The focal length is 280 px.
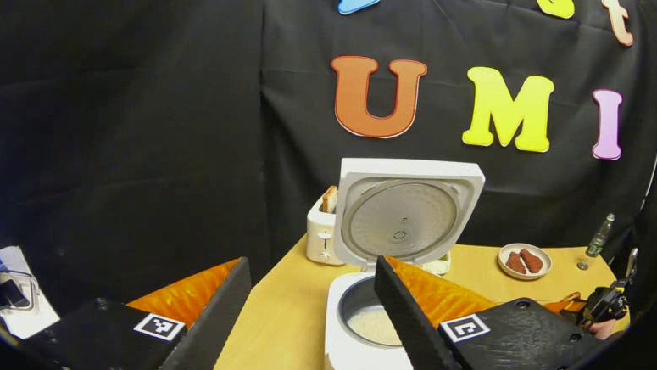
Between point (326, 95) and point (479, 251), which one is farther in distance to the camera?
point (326, 95)

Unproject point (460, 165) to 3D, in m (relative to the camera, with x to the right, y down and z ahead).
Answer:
(0.202, -0.027, 0.379)

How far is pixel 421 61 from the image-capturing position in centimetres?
74.3

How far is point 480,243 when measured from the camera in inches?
34.77

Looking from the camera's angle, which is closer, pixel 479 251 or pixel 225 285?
pixel 225 285

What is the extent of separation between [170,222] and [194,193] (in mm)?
130

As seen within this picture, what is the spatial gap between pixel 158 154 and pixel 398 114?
2.432 ft

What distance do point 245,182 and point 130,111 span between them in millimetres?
484

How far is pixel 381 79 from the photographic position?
0.80 m

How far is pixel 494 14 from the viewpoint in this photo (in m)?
0.60

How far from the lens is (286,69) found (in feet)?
2.74

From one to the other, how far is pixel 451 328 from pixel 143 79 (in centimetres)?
77.5

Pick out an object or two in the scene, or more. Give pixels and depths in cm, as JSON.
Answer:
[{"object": "rice cooker", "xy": [375, 336], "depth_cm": 41.2}]

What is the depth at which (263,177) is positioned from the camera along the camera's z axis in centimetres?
99.4

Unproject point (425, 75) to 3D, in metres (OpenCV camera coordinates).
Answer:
(0.316, -0.384, 0.758)

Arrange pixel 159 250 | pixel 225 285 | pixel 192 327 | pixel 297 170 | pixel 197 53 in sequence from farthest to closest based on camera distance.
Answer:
pixel 297 170
pixel 159 250
pixel 197 53
pixel 225 285
pixel 192 327

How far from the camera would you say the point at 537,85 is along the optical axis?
0.65 metres

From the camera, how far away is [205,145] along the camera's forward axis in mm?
757
